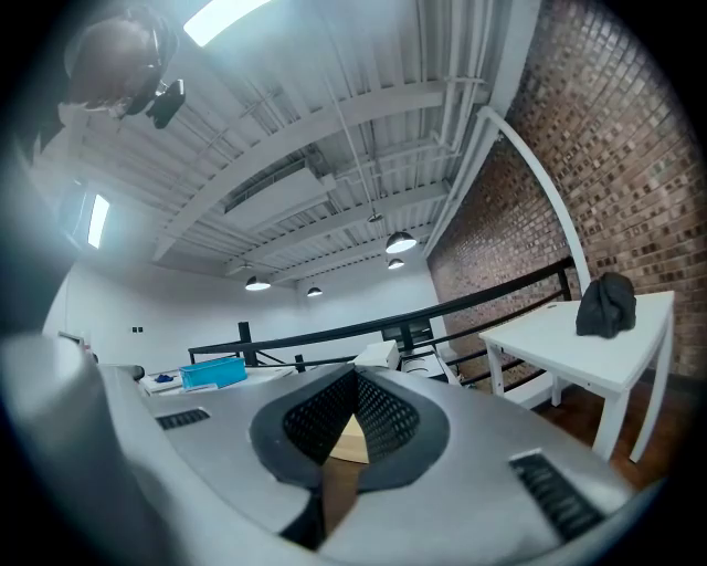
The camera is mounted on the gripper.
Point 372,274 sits 604.8 cm from the camera.
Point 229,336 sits 363.9 cm from the camera.
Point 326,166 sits 202.6 cm from the camera.
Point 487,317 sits 265.9 cm from the camera.
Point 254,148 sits 139.8 cm from the camera.
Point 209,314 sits 330.7 cm from the camera.
